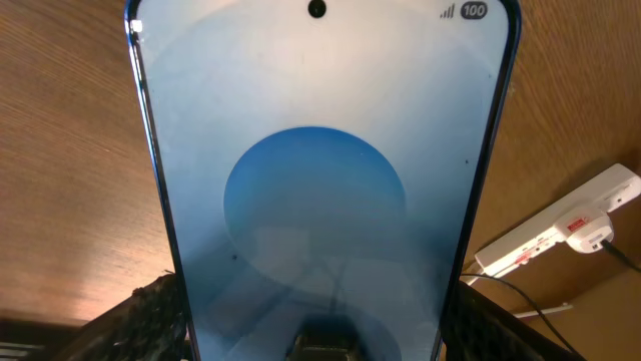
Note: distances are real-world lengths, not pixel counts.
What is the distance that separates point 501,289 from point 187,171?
0.621 metres

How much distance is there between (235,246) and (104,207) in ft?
0.789

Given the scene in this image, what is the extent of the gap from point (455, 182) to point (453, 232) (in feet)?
0.043

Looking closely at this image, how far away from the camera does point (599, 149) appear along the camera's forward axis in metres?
0.365

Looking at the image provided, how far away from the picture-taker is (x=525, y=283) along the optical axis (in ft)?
1.857

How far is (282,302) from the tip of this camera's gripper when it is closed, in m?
0.012

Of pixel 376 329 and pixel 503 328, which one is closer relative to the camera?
pixel 503 328

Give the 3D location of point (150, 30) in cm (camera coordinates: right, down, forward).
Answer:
(-3.3, -3.0, 6.3)

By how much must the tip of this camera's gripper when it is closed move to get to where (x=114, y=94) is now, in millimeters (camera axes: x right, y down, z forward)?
(-133, -90, 114)

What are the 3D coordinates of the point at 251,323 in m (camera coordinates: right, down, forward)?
(-0.020, 0.041, 0.093)

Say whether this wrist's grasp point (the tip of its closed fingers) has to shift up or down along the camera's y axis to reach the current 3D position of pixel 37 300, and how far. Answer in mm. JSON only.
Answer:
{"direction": "down", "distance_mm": 84}

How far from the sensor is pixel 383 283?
85mm

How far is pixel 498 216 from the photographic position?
40.7 cm

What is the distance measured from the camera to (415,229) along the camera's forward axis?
0.078m

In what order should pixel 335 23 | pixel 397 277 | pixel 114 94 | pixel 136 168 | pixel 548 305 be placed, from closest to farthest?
1. pixel 335 23
2. pixel 397 277
3. pixel 114 94
4. pixel 136 168
5. pixel 548 305

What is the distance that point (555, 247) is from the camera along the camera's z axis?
1.645ft

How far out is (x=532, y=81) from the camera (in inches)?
11.03

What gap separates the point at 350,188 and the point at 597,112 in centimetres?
37.6

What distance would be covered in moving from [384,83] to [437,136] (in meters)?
0.016

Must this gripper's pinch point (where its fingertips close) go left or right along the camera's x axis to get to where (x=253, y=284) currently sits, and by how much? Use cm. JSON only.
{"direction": "left", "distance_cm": 1.7}

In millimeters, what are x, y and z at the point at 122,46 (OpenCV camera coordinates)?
(-119, -81, 193)

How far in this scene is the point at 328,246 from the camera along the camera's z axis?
8.1 cm

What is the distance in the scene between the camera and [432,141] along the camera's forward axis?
0.228ft

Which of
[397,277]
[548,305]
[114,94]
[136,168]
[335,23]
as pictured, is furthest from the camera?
[548,305]

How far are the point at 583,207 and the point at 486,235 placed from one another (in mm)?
113

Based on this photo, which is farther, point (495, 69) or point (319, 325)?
point (319, 325)

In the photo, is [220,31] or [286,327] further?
[286,327]
